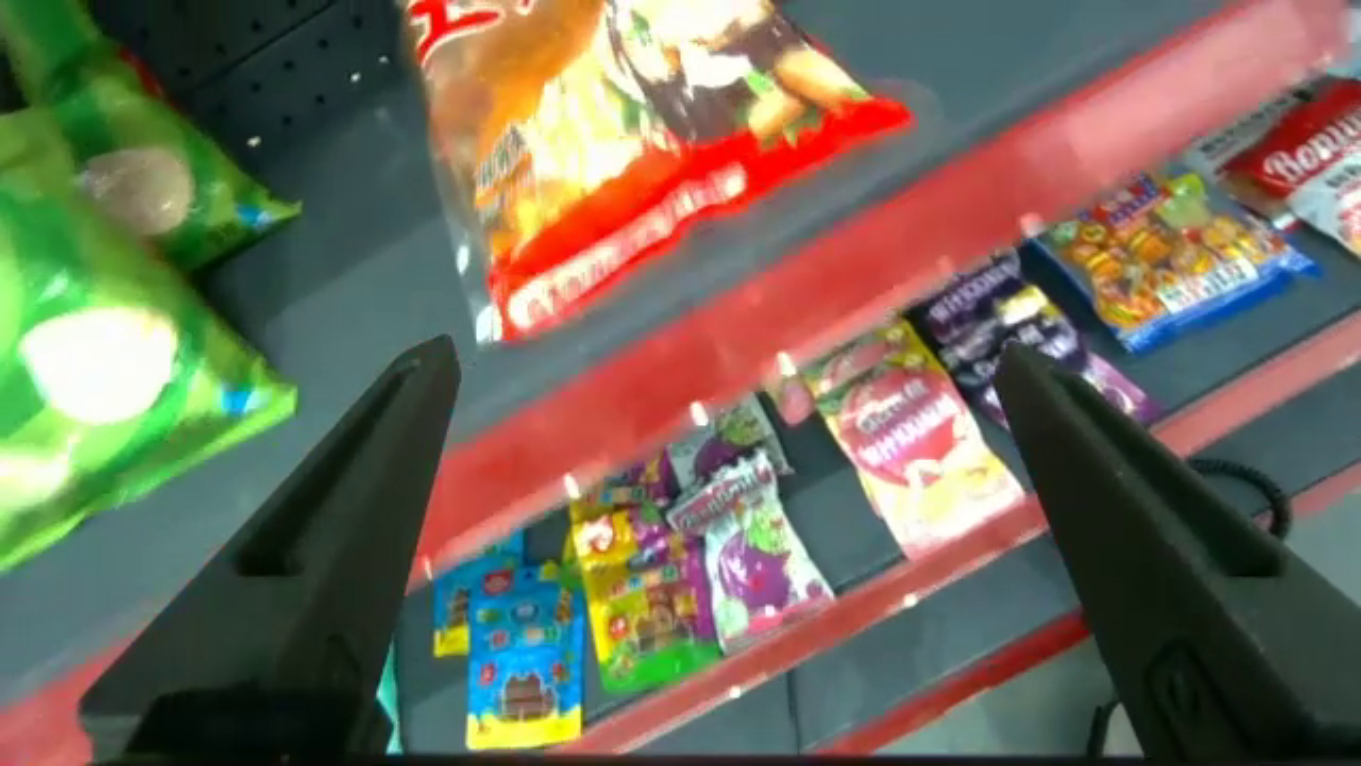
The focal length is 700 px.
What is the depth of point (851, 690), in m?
0.91
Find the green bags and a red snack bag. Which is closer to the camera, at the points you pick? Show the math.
Green bags: at (107, 362), depth ≈ 29.3 cm
Red snack bag: at (639, 128), depth ≈ 25.0 cm
Compare the depths: 25.0 < 29.3
Closer to the camera: red snack bag
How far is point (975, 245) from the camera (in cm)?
26.0
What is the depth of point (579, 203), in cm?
25.9
